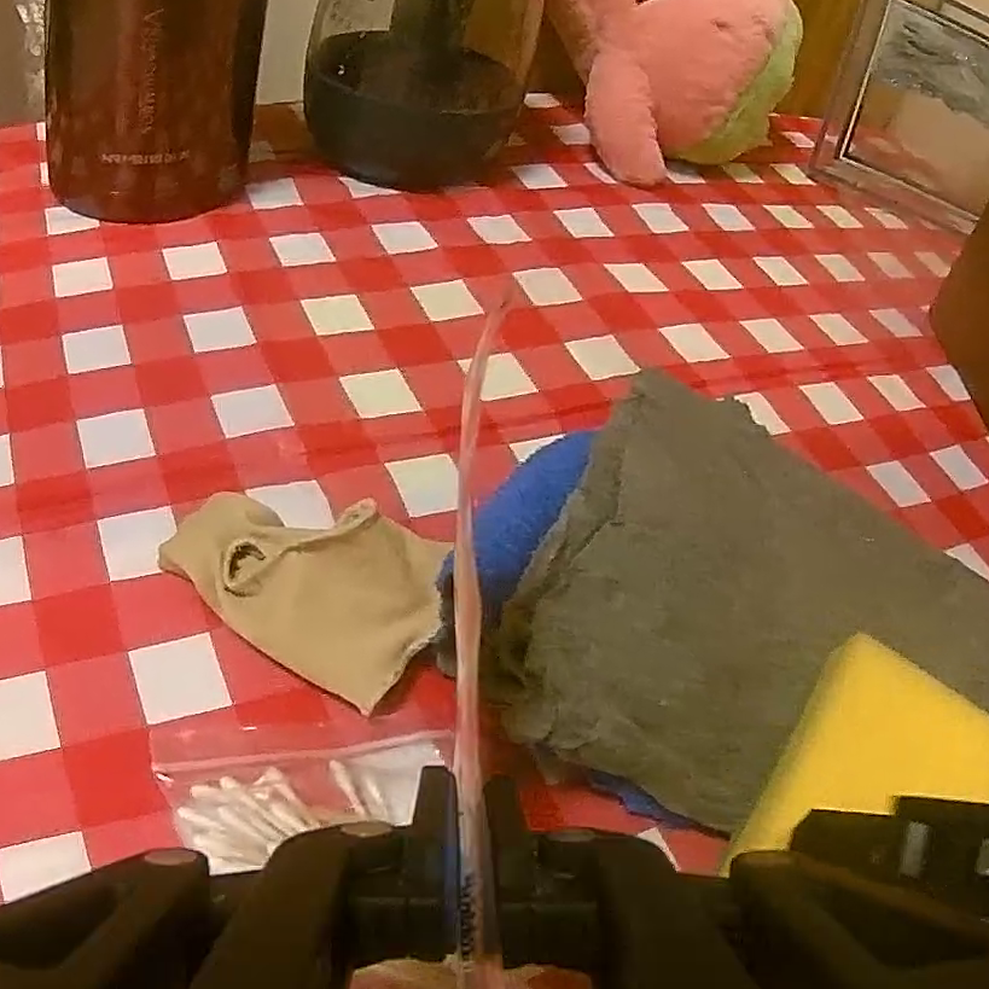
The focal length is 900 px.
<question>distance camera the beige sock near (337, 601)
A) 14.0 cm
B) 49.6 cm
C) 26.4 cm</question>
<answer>C</answer>
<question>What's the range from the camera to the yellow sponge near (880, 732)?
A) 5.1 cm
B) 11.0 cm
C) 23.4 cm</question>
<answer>C</answer>
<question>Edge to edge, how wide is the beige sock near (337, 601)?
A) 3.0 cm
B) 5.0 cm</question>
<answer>B</answer>
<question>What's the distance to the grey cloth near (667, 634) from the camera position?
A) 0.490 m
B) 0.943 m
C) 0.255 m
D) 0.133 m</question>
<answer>C</answer>
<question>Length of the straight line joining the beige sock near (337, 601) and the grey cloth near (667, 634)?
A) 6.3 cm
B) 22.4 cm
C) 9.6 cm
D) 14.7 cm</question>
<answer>C</answer>
